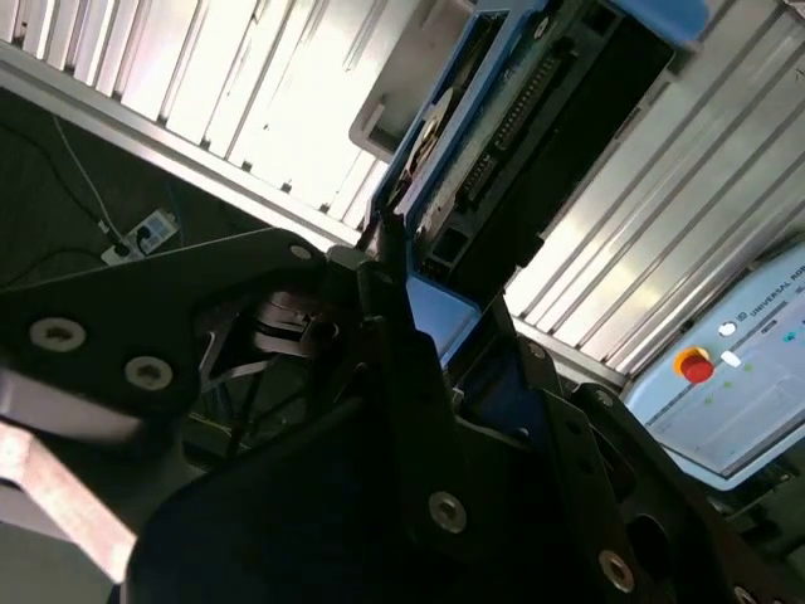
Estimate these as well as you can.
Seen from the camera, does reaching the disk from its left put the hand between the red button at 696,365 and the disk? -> No
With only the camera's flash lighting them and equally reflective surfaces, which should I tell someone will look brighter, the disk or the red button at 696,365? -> The disk
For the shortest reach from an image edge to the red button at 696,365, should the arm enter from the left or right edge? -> Right
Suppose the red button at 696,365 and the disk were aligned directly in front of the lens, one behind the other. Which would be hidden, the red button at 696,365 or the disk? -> The red button
